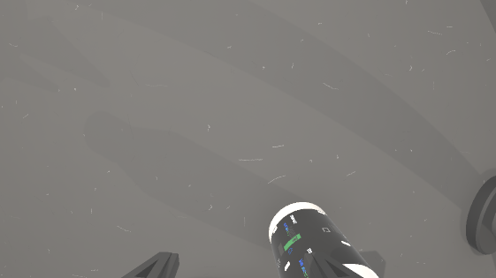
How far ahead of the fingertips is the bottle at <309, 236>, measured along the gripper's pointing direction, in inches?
2.7 inches
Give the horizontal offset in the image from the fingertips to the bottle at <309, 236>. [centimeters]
right by 4.0 centimeters
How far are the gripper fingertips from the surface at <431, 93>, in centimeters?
21.9 centimeters
